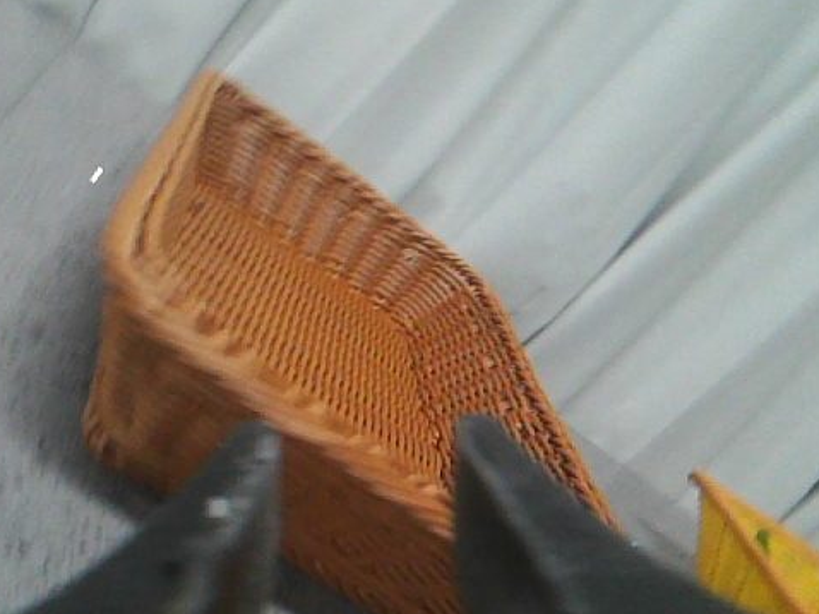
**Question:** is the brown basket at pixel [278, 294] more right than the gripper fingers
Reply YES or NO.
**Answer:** NO

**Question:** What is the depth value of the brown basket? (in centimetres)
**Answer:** about 46.4 cm

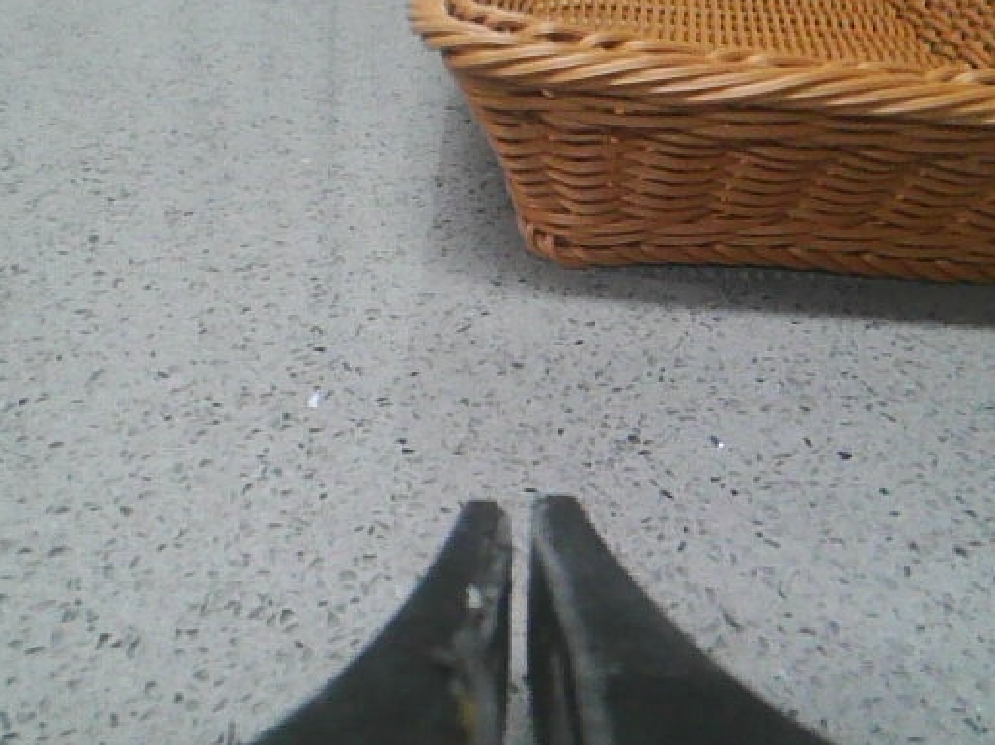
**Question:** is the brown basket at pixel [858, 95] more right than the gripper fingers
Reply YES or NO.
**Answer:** YES

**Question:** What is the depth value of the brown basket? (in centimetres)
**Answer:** about 19.9 cm

